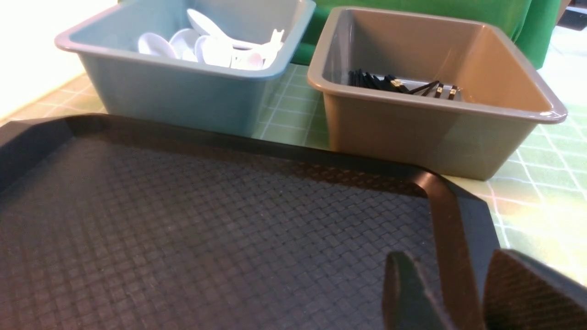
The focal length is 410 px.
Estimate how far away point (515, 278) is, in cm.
9.5
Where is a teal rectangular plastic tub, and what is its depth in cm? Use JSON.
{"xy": [183, 91], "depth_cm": 37.8}
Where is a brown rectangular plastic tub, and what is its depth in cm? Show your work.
Position in the image: (412, 133)
Endpoints: (307, 74), (566, 114)
Span in pixels = √((566 - 307)² + (114 - 74)²) = 262 px
Real span ≈ 20.9 cm
Depth = focal length × real span / span in pixels = 410 × 20.9 / 262 = 32.7 cm
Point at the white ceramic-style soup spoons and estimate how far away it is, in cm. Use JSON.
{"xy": [215, 46], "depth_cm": 52.5}
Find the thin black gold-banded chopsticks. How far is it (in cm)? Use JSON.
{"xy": [380, 82], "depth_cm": 53.5}
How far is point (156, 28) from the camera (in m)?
0.537
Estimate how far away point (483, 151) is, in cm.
36.2
